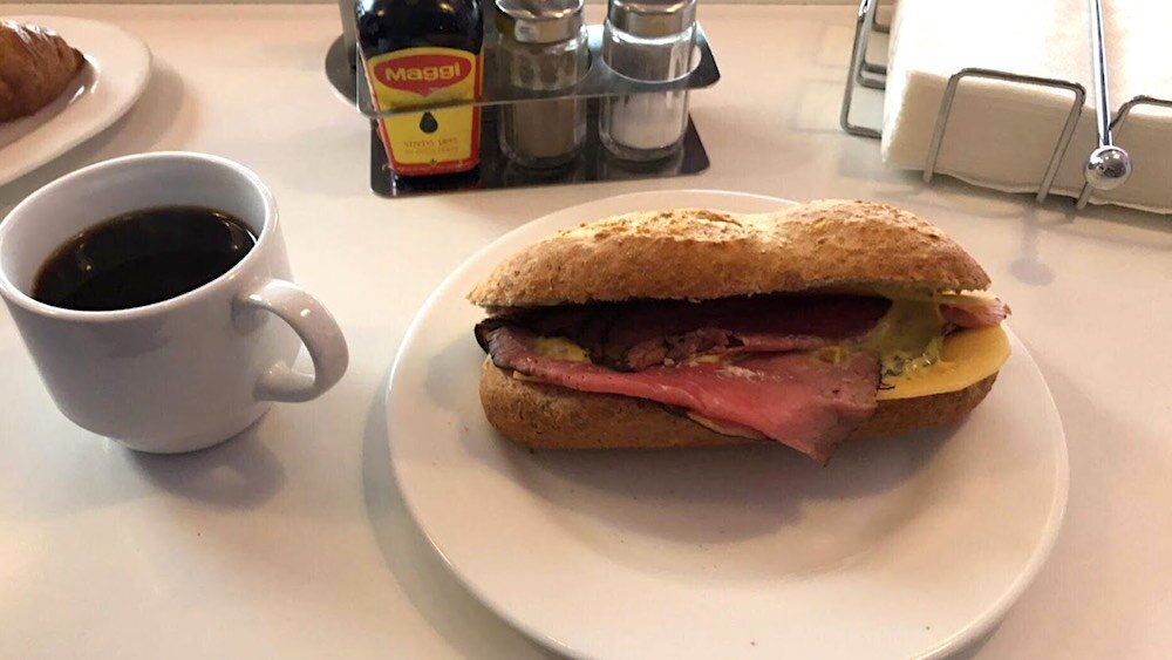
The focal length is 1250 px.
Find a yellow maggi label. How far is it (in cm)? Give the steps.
Position in the image: (431, 126)
Edge pixels: (413, 48), (443, 172)
Apparent span = sqrt((443 - 413)^2 + (172 - 48)^2) = 128 px
Actual span: about 5.2 cm
Distance from the camera = focal length * actual span / apparent span = 1250 * 5.2 / 128 = 50.8 cm
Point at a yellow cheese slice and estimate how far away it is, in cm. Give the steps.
Position in the image: (953, 365)
Edge pixels: (880, 400), (1008, 339)
Apparent span = sqrt((1008 - 880)^2 + (400 - 339)^2) = 142 px
Actual span: about 4.7 cm
Distance from the camera = focal length * actual span / apparent span = 1250 * 4.7 / 142 = 41.4 cm
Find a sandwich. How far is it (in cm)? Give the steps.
Position in the image: (736, 332)
Edge pixels: (478, 341), (1008, 313)
Apparent span = sqrt((1008 - 478)^2 + (341 - 313)^2) = 531 px
Actual span: about 17.5 cm
Distance from the camera = focal length * actual span / apparent span = 1250 * 17.5 / 531 = 41.2 cm
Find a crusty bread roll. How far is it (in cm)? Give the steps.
Position in the image: (713, 276)
Edge pixels: (488, 360), (971, 257)
Apparent span = sqrt((971 - 488)^2 + (360 - 257)^2) = 494 px
Actual span: about 16.1 cm
Distance from the camera = focal length * actual span / apparent span = 1250 * 16.1 / 494 = 40.7 cm
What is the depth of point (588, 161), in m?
0.55
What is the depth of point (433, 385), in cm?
42.2
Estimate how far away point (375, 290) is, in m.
0.48
